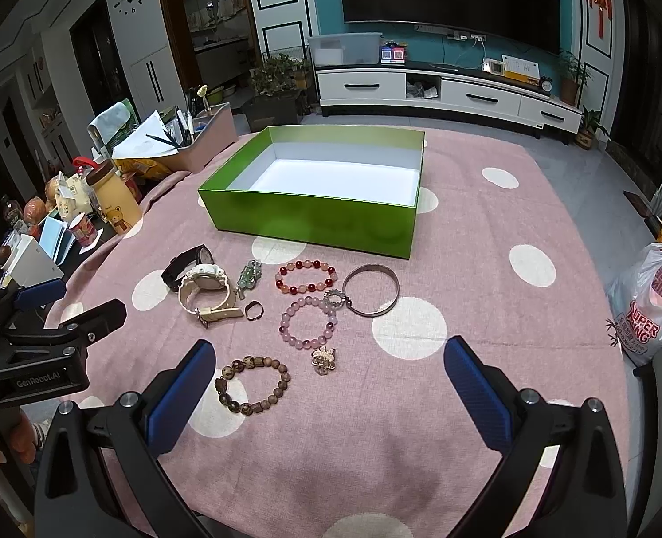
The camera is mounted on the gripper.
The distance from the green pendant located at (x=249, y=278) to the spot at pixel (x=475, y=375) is 264 mm.
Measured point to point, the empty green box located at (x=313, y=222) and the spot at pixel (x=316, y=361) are 152 mm apart.
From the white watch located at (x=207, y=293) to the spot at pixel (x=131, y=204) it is 294 mm.
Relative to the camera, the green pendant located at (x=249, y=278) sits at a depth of 300 mm.
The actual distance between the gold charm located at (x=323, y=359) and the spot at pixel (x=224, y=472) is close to 142 mm.
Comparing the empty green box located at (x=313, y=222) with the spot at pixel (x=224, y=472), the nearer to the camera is the spot at pixel (x=224, y=472).
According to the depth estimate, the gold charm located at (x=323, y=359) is 229 mm from the camera.
